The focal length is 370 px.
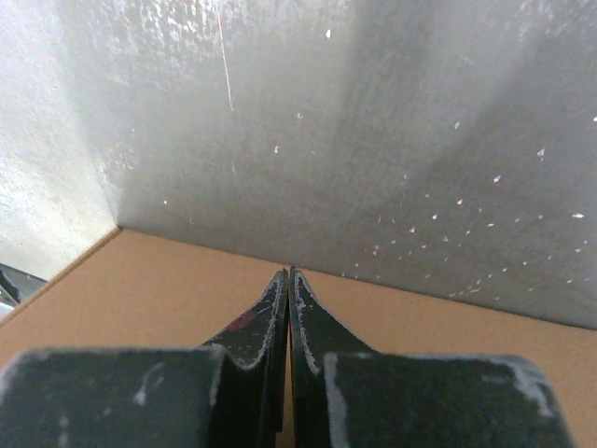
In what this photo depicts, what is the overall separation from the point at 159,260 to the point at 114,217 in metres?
0.05

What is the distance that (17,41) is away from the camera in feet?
0.45

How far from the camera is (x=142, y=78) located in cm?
13.3

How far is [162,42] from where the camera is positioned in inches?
4.69

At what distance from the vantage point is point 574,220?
0.407ft

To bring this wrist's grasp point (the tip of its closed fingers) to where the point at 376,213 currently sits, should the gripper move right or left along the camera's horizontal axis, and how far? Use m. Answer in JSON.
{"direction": "right", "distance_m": 0.036}

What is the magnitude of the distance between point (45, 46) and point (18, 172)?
0.352 ft

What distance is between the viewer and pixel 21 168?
0.20 metres

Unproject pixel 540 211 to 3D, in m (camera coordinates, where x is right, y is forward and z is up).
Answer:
(0.084, 0.125, 0.005)

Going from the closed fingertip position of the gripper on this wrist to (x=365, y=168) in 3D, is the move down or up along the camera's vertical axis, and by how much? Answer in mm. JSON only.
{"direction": "up", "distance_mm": 42}

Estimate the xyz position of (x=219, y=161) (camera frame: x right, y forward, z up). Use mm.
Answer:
(-33, 154, 27)

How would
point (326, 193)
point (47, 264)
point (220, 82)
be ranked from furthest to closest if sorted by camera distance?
point (47, 264) > point (326, 193) > point (220, 82)

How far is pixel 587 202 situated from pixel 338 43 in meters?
0.10

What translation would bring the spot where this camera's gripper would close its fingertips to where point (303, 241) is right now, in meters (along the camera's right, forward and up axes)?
(0.006, 0.029, 0.013)

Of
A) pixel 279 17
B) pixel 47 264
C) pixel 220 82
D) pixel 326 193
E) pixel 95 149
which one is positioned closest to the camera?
pixel 279 17

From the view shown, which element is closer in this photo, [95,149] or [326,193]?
[326,193]

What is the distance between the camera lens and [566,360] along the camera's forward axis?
15.4 centimetres

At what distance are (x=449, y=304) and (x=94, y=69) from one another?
0.18m

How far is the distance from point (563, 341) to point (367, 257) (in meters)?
0.09

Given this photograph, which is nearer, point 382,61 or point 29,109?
point 382,61

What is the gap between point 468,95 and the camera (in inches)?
4.07

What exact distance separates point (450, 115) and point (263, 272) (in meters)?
0.12

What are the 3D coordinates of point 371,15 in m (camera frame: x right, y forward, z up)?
(0.019, 0.095, 0.056)

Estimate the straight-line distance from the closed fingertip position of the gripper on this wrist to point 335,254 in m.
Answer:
0.04

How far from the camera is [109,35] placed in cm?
12.3

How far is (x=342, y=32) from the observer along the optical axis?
0.329 feet

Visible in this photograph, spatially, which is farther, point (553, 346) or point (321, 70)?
point (553, 346)
